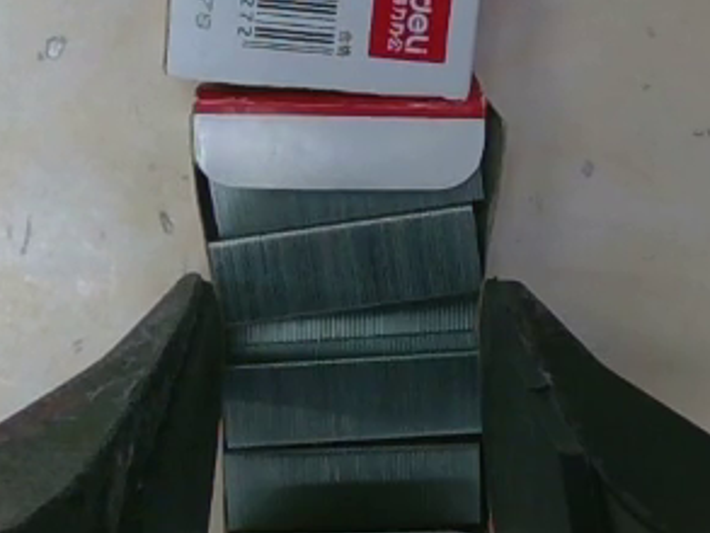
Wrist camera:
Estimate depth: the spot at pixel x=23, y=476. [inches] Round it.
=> ~3 inches
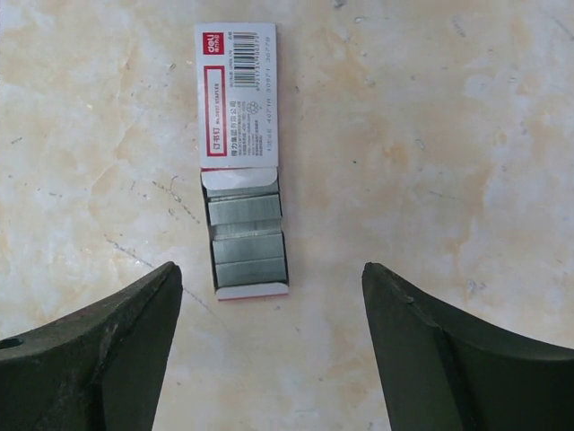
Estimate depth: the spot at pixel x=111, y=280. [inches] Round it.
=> ~8 inches
